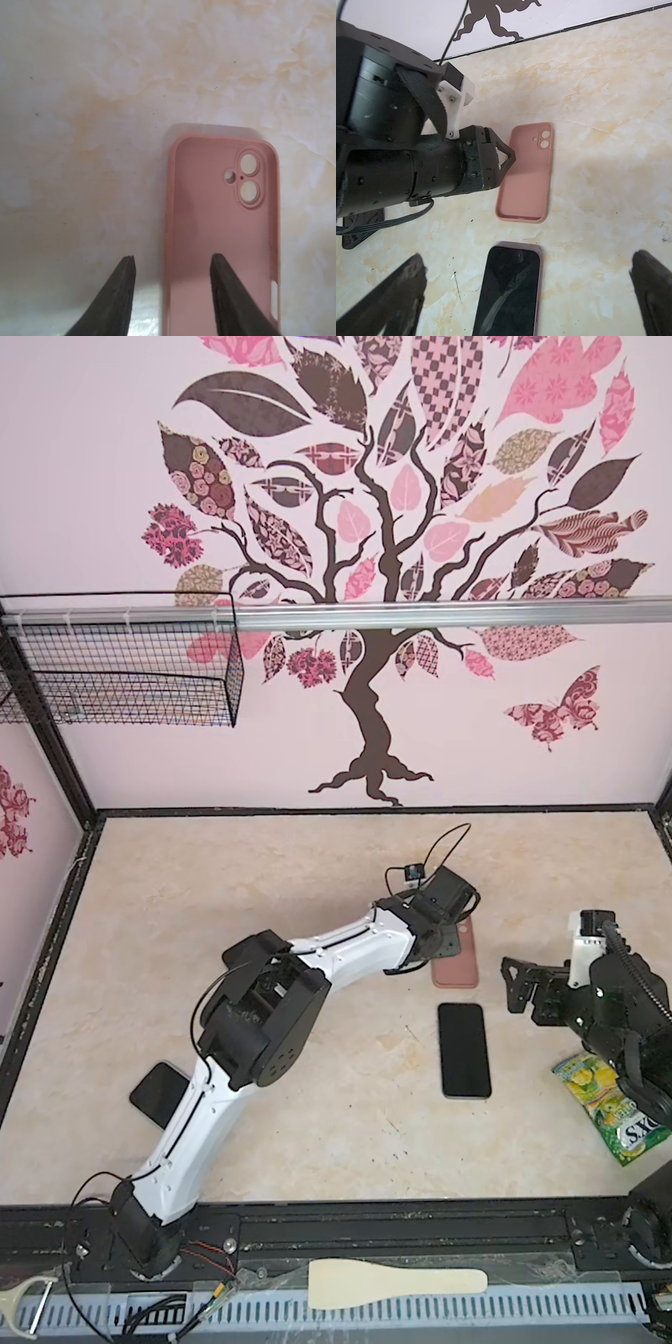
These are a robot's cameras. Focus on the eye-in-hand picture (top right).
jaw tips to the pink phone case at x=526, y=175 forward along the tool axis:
20.4 cm
